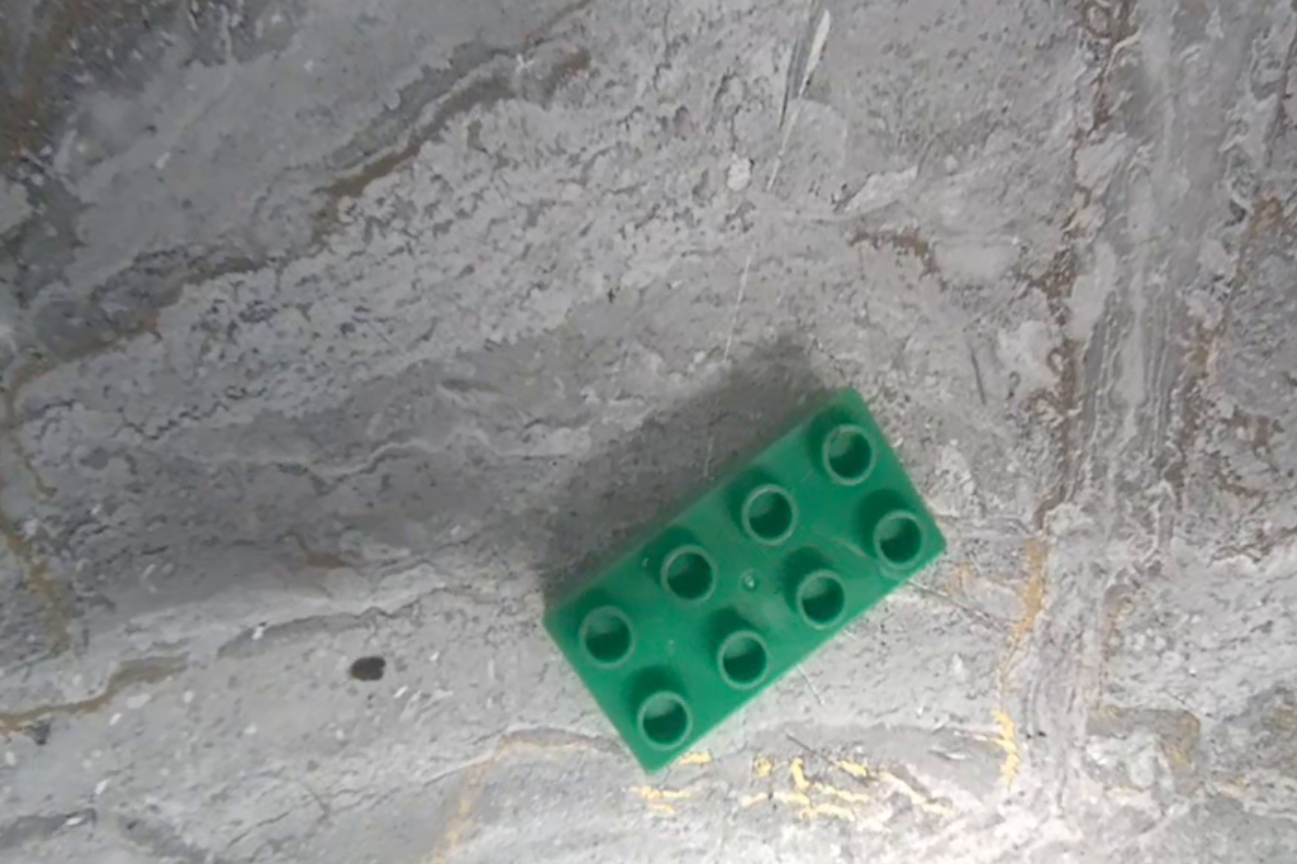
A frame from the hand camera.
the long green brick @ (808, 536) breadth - 3 cm
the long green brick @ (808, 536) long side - 6 cm
